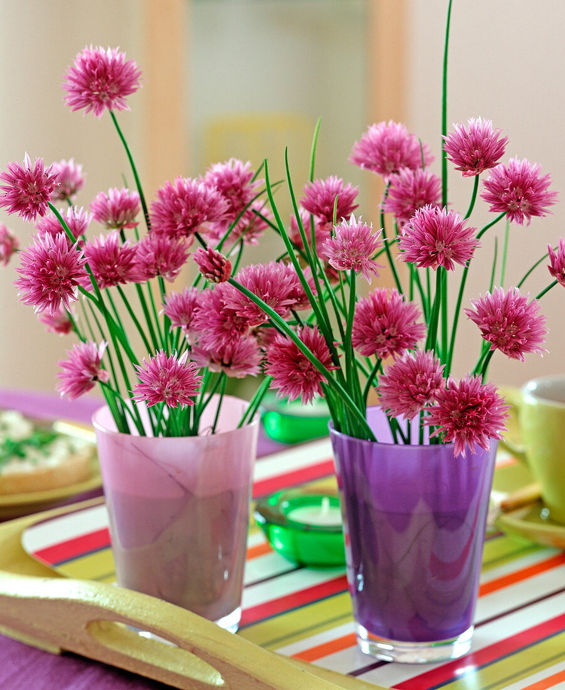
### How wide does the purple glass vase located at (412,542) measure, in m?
0.066 m

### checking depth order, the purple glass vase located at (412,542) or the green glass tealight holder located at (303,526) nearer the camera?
The purple glass vase

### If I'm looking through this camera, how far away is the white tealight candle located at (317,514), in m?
0.738 m

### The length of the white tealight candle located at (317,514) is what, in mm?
33 mm

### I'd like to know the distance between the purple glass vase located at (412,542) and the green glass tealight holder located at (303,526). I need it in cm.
13.3 cm

